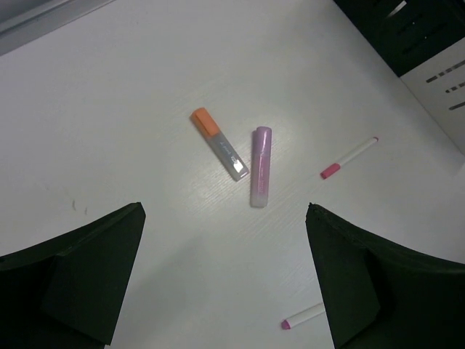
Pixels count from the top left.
[request] If the camera image were flipped horizontally, on which side of the orange-capped highlighter at (204, 121) would the pink cap at (335, 167) appear, left or right? Answer in JSON.
[reply] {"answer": "left"}
[request] The pink cap at (335, 167) is not as close as the lilac highlighter at (262, 134) to which side edge of the photo, right or left? Answer in JSON.
[reply] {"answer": "left"}
